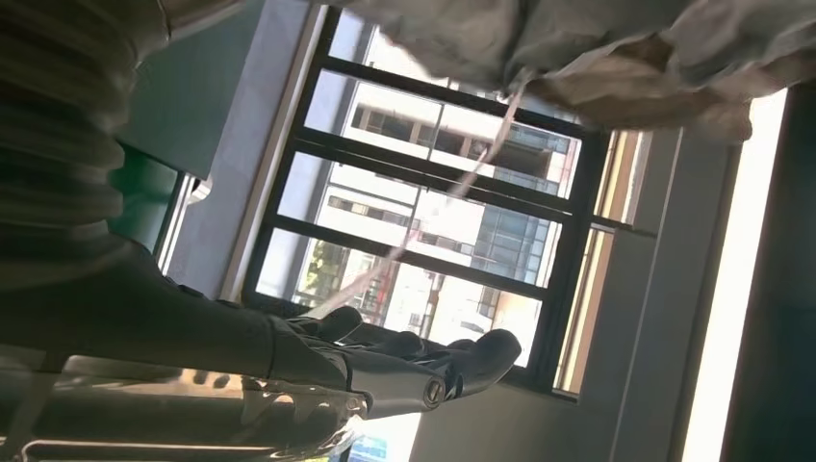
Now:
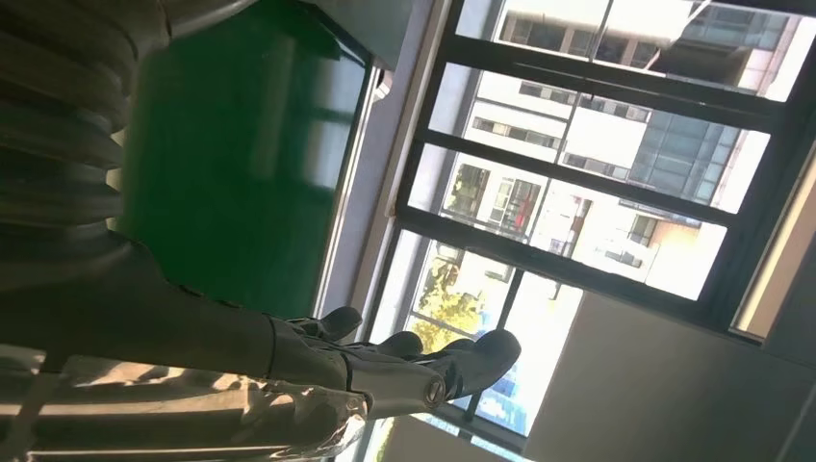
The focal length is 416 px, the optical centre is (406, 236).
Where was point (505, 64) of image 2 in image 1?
[352, 156]
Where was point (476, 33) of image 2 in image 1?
[327, 125]
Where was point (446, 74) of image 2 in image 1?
[297, 162]
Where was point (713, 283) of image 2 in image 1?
[536, 351]
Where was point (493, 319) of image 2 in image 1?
hidden
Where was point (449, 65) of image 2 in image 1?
[299, 154]
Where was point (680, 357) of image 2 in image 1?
[518, 422]
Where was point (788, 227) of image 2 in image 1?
[582, 298]
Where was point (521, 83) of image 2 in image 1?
[366, 174]
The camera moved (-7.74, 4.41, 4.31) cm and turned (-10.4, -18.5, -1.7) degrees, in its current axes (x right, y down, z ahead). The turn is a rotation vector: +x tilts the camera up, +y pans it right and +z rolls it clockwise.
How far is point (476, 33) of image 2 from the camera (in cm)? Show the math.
Match in image 1: (327, 125)
Lens distortion: small
With the camera's turn undone = (327, 125) rotated by (10.4, 18.5, 1.7) degrees = (467, 39)
Disparity in x = 467 − 476 = -9 px, too small to triangulate
Depth by eye ≈ 270.7 cm
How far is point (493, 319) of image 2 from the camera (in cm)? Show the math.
Match in image 1: hidden, so can't triangulate
Depth by eye ≈ 272.8 cm
